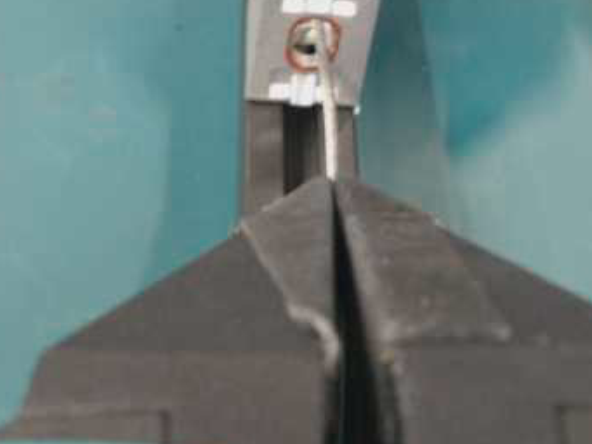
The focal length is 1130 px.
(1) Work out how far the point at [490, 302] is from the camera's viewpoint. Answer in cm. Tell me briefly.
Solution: The camera sees the point at [490, 302] at a depth of 9.6 cm.
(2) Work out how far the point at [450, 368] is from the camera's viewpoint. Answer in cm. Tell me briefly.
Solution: The camera sees the point at [450, 368] at a depth of 8.5 cm.
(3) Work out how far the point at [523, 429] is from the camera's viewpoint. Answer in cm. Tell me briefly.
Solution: The camera sees the point at [523, 429] at a depth of 7.8 cm.
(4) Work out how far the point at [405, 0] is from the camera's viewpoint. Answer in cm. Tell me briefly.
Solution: The camera sees the point at [405, 0] at a depth of 28.1 cm.
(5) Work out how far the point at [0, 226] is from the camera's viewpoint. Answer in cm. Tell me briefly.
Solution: The camera sees the point at [0, 226] at a depth of 22.0 cm.
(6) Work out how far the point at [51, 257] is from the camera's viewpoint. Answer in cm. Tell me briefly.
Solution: The camera sees the point at [51, 257] at a depth of 21.7 cm.
